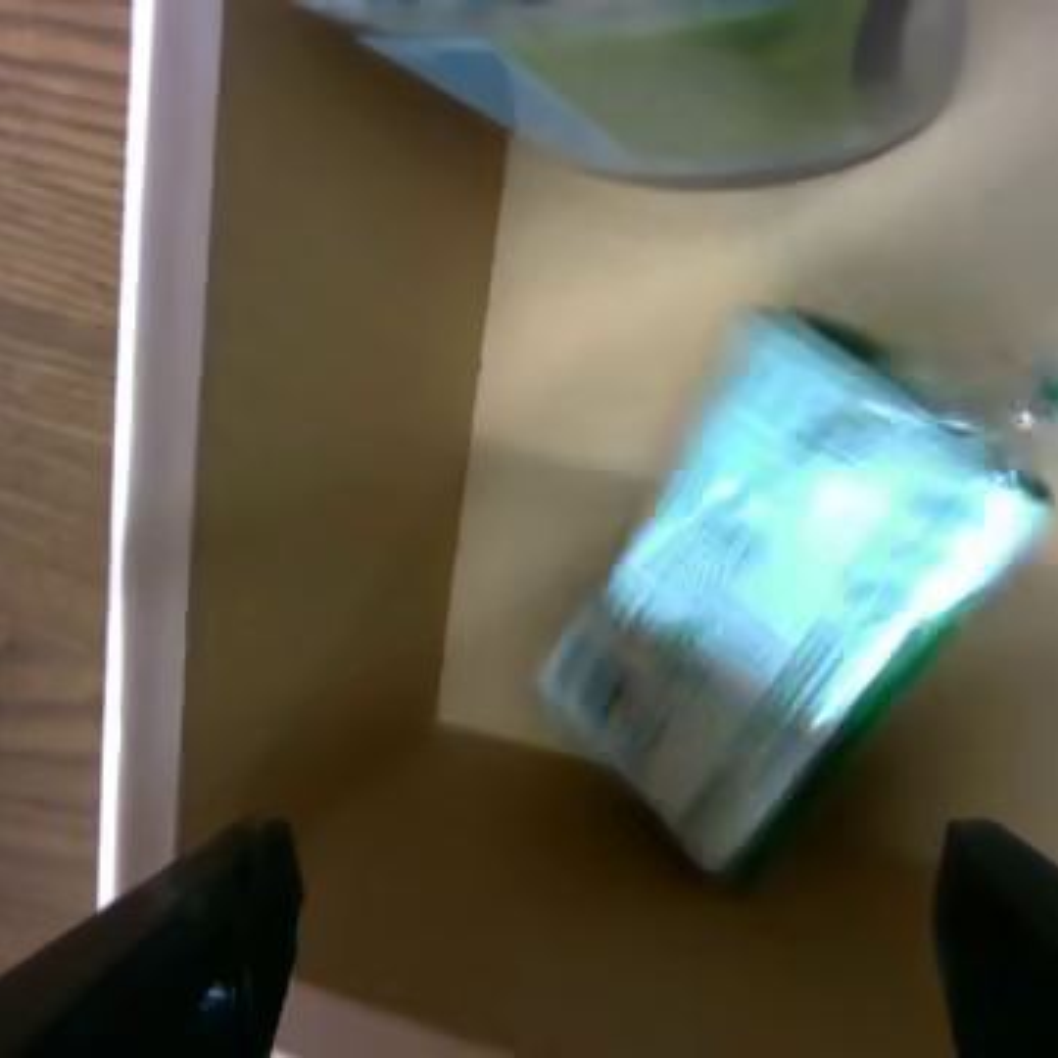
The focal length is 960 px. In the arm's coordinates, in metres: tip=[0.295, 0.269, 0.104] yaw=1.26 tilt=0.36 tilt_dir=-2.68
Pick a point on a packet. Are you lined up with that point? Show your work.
Packet: at (800, 601)
Going straight down, the gripper lands at: (717, 643)
Gap right in the image ≈ 0.015 m
Gap up in the image ≈ 0.009 m
Image right, in the arm's axes = (cos(yaw), sin(yaw)) = (cos(1.26), sin(1.26)) = (0.306, 0.952)
Image up, in the arm's axes = (-sin(yaw), cos(yaw)) = (-0.952, 0.306)
Move = gap right × image right + gap up × image up = 0.015 × (0.306, 0.952) + 0.009 × (-0.952, 0.306) = (-0.004, 0.017) m
Target = tip + move = (0.295, 0.269) + (-0.004, 0.017) = (0.291, 0.286) m
Length of the move = √((-0.004)² + 0.017²) = 0.017 m
Lined up (within 0.02 m)? 0.017 < 0.02, so yes
